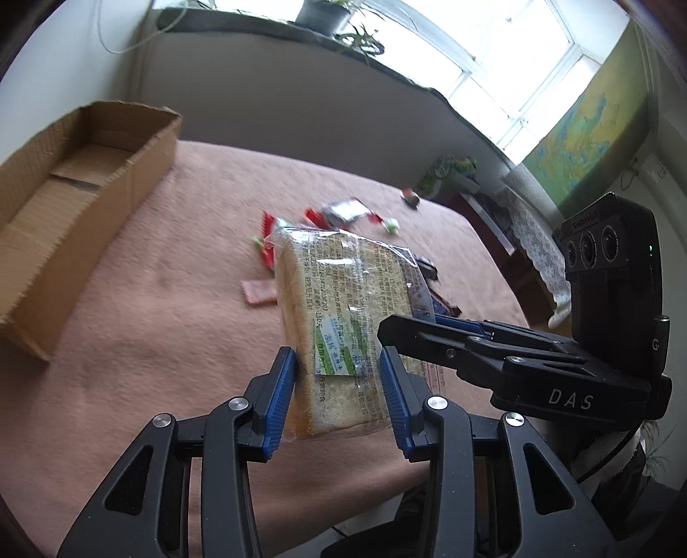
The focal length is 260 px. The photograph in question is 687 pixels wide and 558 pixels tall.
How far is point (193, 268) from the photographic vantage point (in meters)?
0.188

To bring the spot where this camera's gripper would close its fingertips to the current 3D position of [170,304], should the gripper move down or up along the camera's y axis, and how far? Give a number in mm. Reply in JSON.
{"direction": "up", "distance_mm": 21}

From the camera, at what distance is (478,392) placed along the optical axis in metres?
0.260

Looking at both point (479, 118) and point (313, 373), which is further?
point (479, 118)

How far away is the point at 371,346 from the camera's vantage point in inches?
5.01

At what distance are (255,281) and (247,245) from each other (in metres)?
0.039

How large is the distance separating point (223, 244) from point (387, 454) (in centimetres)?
22.3

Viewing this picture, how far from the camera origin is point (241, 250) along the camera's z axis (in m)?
0.220

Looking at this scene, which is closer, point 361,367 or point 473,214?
point 361,367

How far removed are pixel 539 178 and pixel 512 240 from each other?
484mm

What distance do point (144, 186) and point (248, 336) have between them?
17.1 cm

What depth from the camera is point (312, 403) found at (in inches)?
4.08

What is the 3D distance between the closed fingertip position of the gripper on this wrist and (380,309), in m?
0.033

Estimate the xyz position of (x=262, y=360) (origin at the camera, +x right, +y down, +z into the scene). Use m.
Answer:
(-0.054, 0.054, 0.176)

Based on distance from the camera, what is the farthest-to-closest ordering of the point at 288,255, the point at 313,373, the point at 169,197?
the point at 169,197
the point at 288,255
the point at 313,373

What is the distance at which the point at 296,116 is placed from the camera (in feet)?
2.061

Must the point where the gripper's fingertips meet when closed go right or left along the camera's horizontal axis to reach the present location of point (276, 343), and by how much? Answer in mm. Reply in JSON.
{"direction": "left", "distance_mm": 46}

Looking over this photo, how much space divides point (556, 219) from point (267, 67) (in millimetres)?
2012

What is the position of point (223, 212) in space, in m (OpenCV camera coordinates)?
(-0.113, -0.071, 0.233)

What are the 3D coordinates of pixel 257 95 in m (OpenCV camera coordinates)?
(-0.212, -0.494, 0.536)

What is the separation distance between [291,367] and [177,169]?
0.855ft

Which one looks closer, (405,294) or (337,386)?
(337,386)

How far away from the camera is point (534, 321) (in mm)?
1108

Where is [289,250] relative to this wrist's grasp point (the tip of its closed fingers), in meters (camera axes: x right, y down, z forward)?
(-0.026, -0.053, 0.005)

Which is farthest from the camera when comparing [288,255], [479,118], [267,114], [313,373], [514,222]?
[479,118]

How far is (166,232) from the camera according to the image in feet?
0.627

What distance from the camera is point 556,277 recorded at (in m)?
0.888
